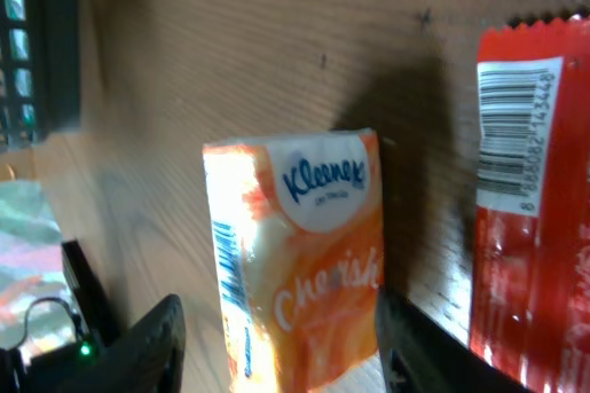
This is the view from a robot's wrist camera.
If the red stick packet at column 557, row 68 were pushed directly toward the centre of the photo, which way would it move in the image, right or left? left
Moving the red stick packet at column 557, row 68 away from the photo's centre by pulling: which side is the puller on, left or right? right
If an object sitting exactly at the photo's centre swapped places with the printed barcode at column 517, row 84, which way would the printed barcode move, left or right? left
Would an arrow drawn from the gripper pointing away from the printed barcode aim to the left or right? left
